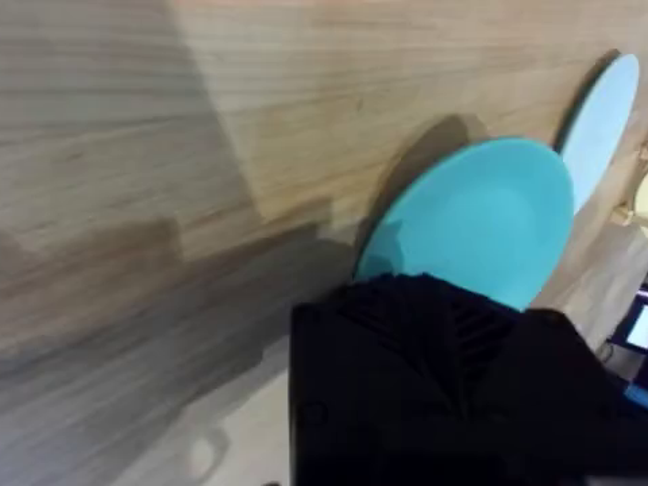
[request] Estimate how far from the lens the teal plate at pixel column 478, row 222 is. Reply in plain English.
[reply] The teal plate at pixel column 478, row 222 sits about 21.5 cm away.
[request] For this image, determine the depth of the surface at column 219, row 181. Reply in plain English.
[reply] It's roughly 13.1 cm from the lens.
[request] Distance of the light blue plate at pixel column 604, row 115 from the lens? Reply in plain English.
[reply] Maybe 35.0 cm.
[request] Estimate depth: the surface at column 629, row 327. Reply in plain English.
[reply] It's 232.4 cm away.
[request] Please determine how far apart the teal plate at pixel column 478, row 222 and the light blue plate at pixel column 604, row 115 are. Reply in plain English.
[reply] roughly 19.8 cm
